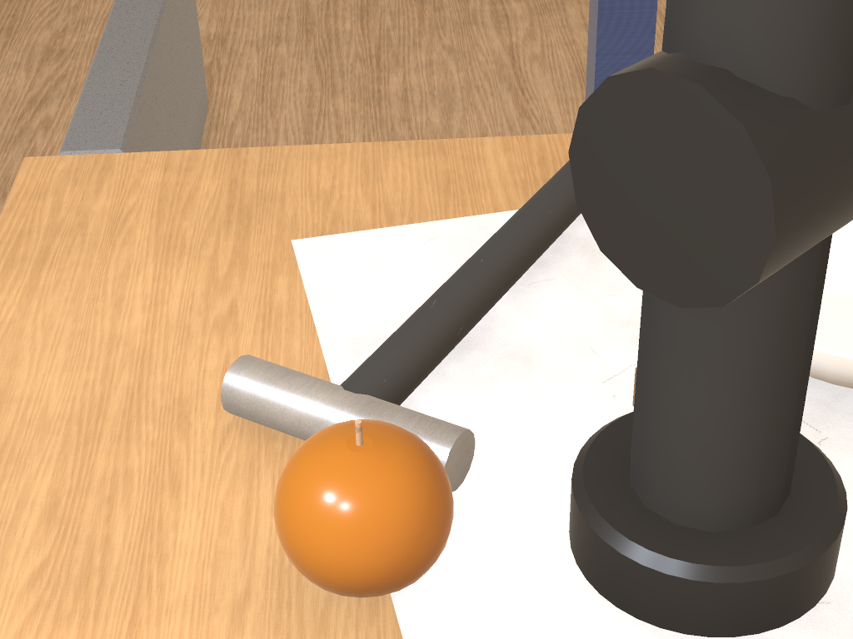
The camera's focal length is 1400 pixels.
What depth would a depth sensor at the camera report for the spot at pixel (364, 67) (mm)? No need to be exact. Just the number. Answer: 2472
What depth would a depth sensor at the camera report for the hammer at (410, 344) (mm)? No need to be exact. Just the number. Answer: 613
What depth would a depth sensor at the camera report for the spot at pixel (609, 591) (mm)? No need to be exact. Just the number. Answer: 509
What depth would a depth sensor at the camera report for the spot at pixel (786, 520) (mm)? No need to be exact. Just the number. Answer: 500
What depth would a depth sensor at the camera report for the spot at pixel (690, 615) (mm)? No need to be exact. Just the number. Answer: 491
